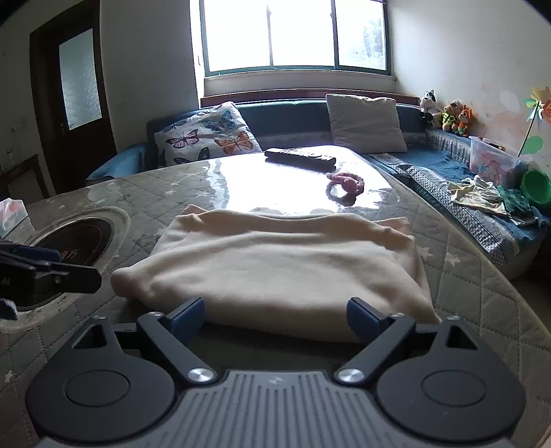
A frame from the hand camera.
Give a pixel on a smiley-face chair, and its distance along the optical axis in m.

I don't see the smiley-face chair anywhere in the frame.

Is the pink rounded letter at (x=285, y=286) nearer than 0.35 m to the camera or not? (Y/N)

I can't tell, because I don't see any pink rounded letter.

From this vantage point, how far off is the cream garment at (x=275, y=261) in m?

0.22 m.

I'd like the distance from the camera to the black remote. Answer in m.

0.50 m.

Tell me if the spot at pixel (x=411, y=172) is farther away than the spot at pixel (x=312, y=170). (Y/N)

Y.

